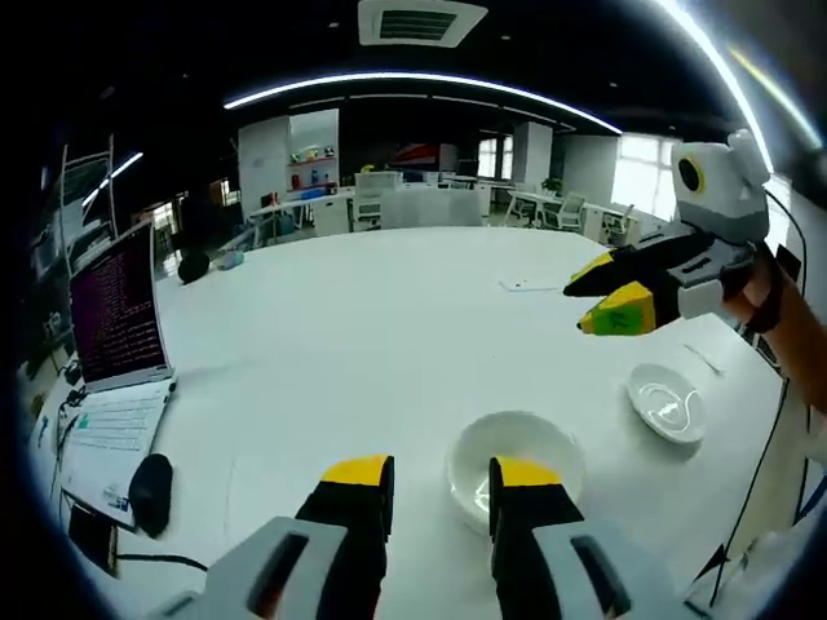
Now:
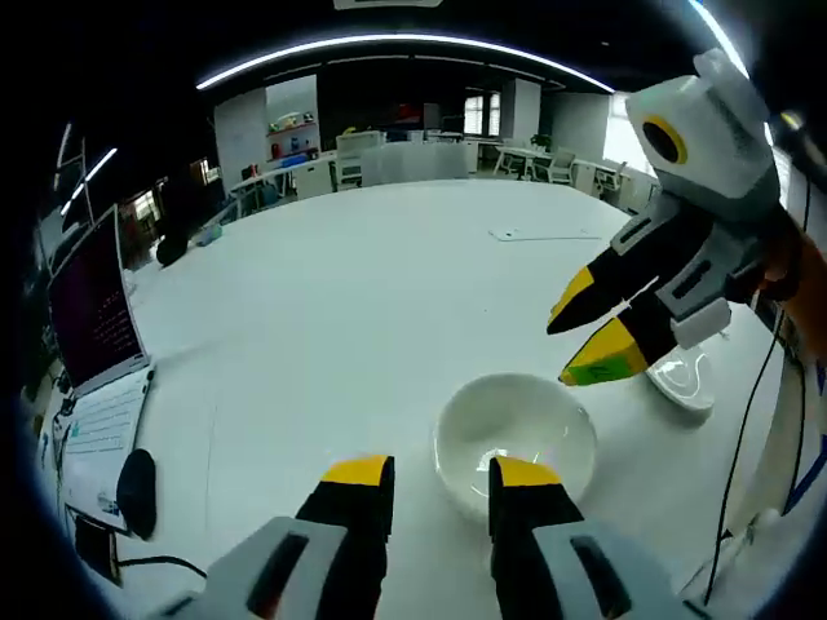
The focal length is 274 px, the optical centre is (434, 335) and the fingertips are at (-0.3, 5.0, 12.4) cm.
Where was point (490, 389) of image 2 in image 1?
[498, 422]
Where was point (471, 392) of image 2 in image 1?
[482, 423]
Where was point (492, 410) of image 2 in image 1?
[499, 440]
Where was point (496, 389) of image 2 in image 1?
[503, 422]
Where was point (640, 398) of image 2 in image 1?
[630, 435]
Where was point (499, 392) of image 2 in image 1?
[505, 424]
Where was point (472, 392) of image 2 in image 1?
[483, 424]
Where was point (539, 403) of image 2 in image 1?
[538, 436]
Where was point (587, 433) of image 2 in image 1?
[579, 465]
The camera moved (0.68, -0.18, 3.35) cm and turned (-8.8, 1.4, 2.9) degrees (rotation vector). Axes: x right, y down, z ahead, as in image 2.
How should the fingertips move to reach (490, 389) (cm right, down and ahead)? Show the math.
In image 1: (498, 422)
Lens distortion: too large to triangulate
Depth ≈ 17.1 cm
Right of the camera ≈ 3.6 cm
Down from the camera ≈ 3.5 cm
Offset = (right, down, depth) - fingertips = (3.6, 3.5, 17.1) - (-0.3, 5.0, 12.4) = (3.9, -1.5, 4.7) cm
Is that point where the fingertips would close? no
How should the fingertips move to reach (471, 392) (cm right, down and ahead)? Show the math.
In image 1: (482, 423)
Lens distortion: too large to triangulate
Depth ≈ 16.9 cm
Right of the camera = (x - centre x) * depth / focal length = (471 - 434) * 16.9 / 274 = 2.3 cm
Down from the camera = (y - centre y) * depth / focal length = (392 - 335) * 16.9 / 274 = 3.5 cm
Offset = (right, down, depth) - fingertips = (2.3, 3.5, 16.9) - (-0.3, 5.0, 12.4) = (2.6, -1.5, 4.5) cm
Is that point where the fingertips would close? no
